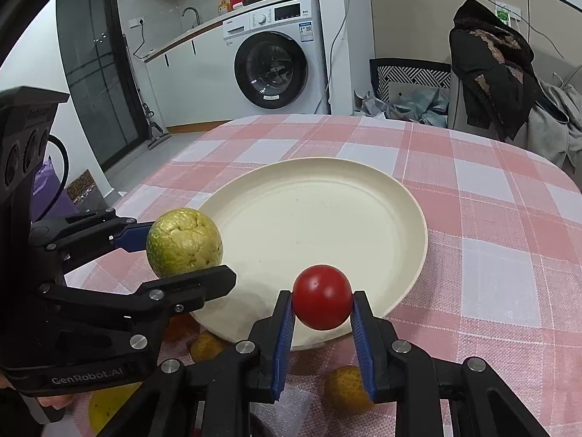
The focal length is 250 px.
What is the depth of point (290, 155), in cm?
32.2
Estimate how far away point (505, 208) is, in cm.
21.2
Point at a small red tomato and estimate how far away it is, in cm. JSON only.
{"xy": [322, 297], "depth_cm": 10.2}
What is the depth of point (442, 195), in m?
0.234
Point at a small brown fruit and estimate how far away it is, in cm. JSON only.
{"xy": [347, 390], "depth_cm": 10.3}
